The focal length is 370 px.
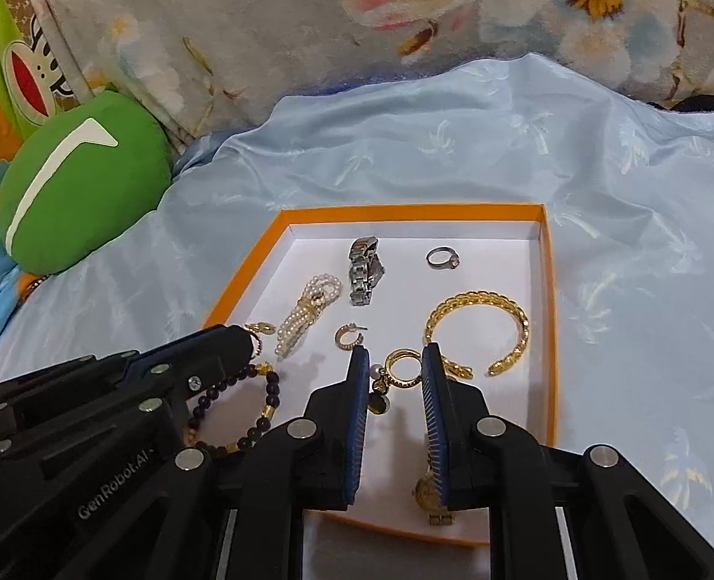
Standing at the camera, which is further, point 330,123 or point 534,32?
point 330,123

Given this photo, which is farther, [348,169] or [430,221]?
[348,169]

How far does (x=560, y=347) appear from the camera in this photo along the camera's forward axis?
7.08 inches

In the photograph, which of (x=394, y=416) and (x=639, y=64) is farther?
(x=639, y=64)

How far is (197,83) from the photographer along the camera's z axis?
16.94 inches

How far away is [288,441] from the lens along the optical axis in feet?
0.254

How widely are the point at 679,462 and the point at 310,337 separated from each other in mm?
229

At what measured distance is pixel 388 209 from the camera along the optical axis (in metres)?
0.264

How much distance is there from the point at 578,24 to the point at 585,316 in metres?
0.286

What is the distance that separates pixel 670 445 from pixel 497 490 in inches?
5.61

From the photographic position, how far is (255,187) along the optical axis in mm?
388

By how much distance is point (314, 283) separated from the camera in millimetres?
257

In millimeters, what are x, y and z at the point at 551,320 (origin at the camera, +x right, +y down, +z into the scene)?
(97, 17, 168)

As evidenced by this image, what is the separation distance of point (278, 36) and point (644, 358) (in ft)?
1.521

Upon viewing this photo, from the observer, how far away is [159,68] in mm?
410

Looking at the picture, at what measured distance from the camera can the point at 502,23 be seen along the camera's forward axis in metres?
0.274

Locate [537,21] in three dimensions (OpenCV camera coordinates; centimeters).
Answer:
(16.8, -26.0, 25.5)
